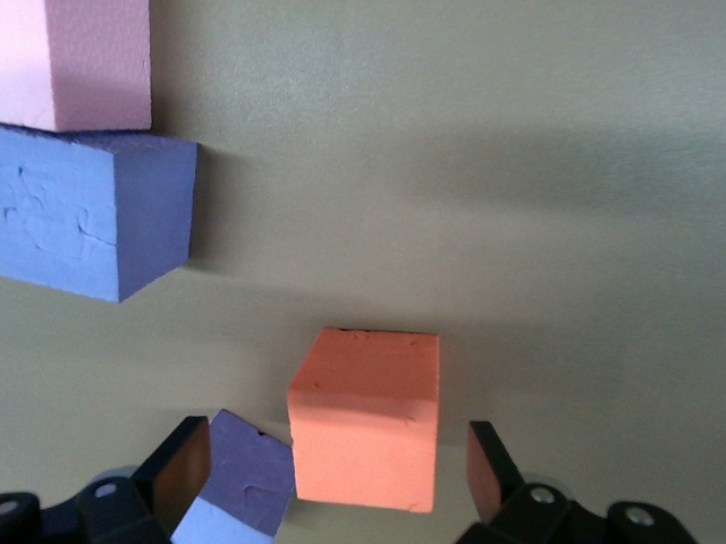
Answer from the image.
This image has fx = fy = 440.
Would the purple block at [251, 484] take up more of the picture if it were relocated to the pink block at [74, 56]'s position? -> yes
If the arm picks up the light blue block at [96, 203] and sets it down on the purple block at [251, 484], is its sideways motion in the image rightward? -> yes
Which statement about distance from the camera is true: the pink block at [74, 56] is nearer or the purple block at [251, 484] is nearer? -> the pink block is nearer
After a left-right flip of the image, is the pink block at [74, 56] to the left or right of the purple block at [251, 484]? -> right
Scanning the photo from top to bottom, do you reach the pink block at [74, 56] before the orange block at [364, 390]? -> yes
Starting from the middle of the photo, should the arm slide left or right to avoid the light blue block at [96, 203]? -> right
